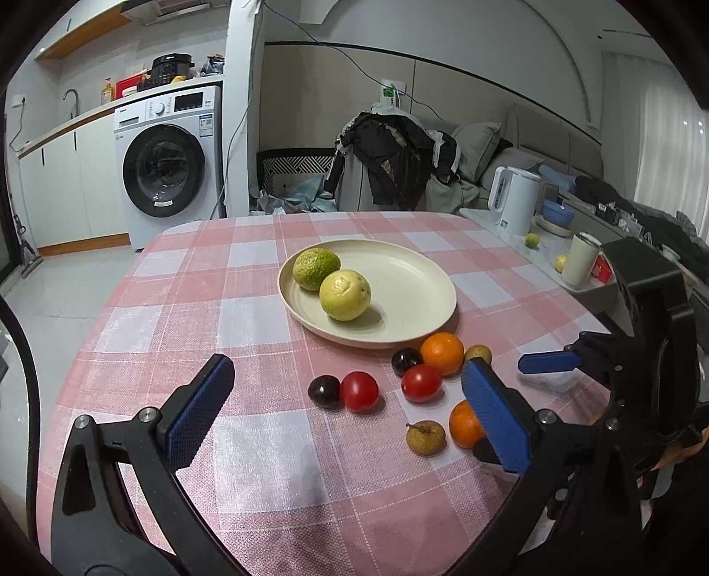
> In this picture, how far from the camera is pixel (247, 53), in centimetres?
Depth: 105.3 cm.
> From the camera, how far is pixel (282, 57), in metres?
1.527 m, roughly.
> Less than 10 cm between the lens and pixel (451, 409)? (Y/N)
N
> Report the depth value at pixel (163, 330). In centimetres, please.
It's 27.8 cm away.
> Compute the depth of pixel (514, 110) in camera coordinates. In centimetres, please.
About 195.0 cm from the camera.
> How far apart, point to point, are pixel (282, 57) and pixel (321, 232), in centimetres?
Straight line: 192.2 cm.
